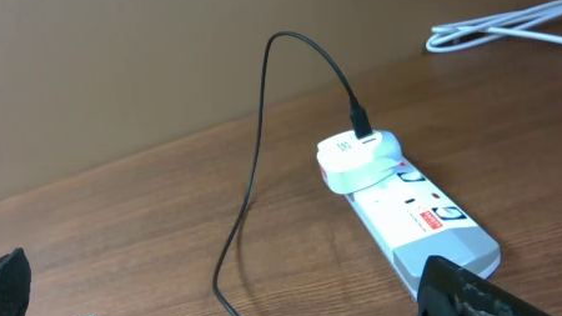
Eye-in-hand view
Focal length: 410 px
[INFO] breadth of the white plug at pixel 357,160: 6.8 cm.
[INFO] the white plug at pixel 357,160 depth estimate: 33.9 cm.
